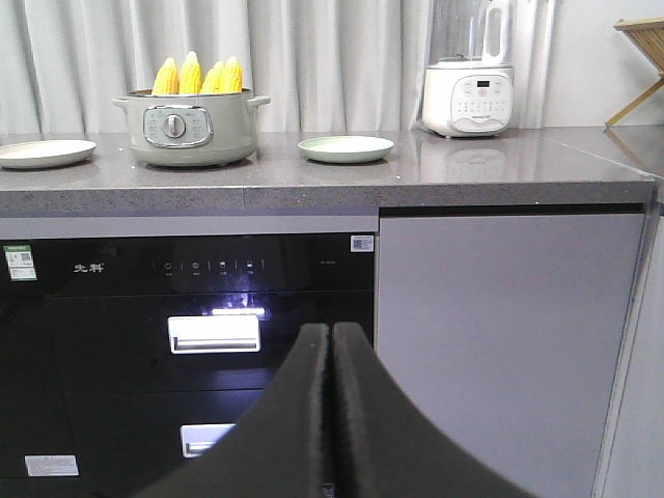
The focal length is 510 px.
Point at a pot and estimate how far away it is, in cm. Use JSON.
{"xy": [205, 129], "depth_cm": 92.3}
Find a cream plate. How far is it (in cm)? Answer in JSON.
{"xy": [344, 150], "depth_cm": 105.2}
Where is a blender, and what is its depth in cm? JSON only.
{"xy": [469, 78], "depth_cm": 119.8}
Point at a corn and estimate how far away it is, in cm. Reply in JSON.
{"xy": [167, 83], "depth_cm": 104.3}
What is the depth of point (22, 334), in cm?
94.1
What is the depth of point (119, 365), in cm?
97.1
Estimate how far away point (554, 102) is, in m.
1.426
